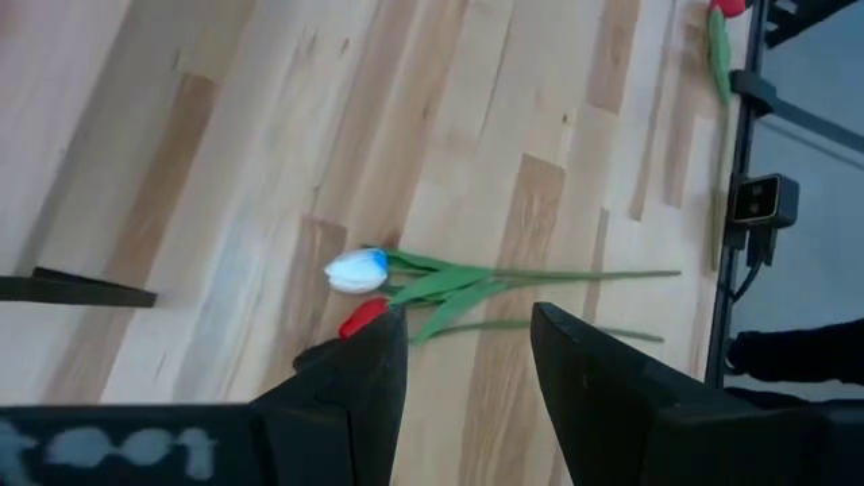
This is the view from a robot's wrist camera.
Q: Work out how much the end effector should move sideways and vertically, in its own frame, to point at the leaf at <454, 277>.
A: right: 5mm, down: 93mm
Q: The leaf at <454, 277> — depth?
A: 366mm
